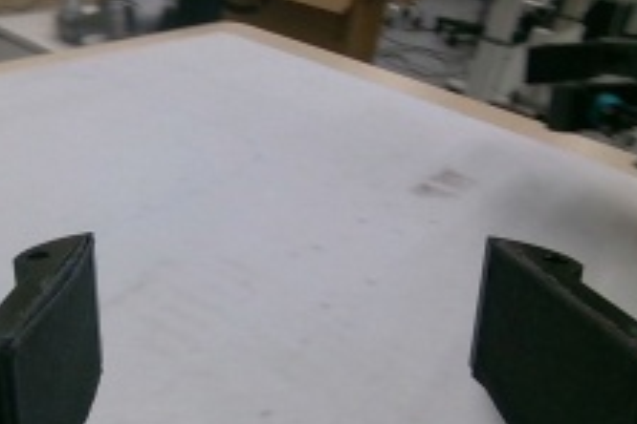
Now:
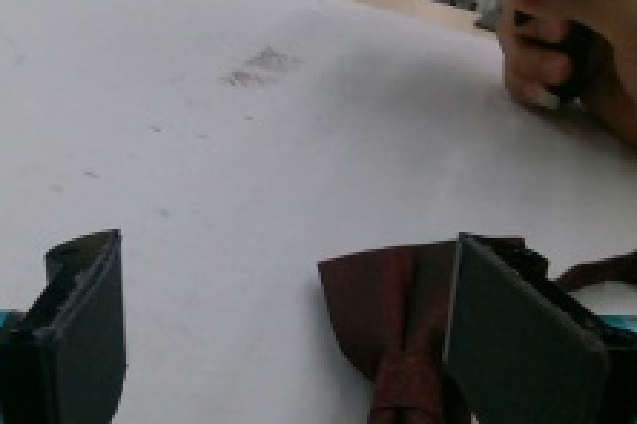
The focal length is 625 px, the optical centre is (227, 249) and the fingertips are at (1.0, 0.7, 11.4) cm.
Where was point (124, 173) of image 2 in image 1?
[342, 250]
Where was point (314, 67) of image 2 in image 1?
[487, 188]
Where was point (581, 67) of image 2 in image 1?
out of view
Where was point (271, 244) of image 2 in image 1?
[454, 317]
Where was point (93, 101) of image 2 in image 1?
[314, 194]
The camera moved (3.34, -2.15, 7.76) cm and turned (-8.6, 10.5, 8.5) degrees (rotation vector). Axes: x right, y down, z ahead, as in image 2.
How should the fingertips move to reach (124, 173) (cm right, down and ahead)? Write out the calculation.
Same point in image 1: (342, 250)
Lens distortion: small
Without the rotation = (342, 250) rotated by (8.6, -10.5, -8.5) degrees = (219, 148)
Disparity in x = 219 - 124 = 95 px
Pixels from centre = 219 - 227 = -8 px
Depth = (focal length · move right - pixels from centre · move ahead) / disparity = (625 · 3.34 - (-8) · 7.76) / 95 = (2087.5 - (-62.08)) / 95 = 2149.58 / 95 = 22.6 cm
Right of the camera = (x - centre x) · depth / focal length = (124 - 227) · 22.6 / 625 = -3.7 cm
Down from the camera = (y - centre y) · depth / focal length = (173 - 249) · 22.6 / 625 = -2.7 cm
From the fingertips = (right, down, depth) - fingertips = (-3.7, -2.7, 22.6) - (1.0, 0.7, 11.4) = (-4.7, -3.4, 11.2) cm
Between the fingers? no
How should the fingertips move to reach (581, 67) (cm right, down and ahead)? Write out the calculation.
Same point in image 1: out of view, so can't triangulate
Estimated depth ≈ 29.2 cm
Right of the camera ≈ 16.7 cm
Down from the camera ≈ -8.6 cm
From the fingertips = (right, down, depth) - fingertips = (16.7, -8.6, 29.2) - (1.0, 0.7, 11.4) = (15.7, -9.3, 17.8) cm
Between the fingers? no
